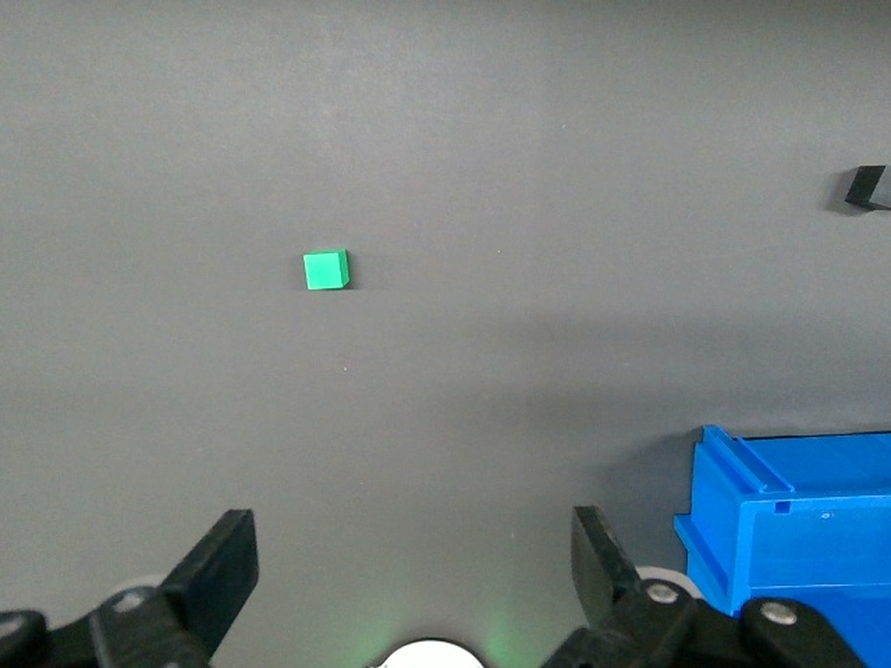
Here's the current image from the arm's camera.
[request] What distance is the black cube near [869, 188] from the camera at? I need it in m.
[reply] 0.511
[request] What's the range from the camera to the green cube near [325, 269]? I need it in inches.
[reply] 21.3
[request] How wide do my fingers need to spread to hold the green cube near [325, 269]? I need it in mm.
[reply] 44
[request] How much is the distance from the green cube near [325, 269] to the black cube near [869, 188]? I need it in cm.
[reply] 53.2
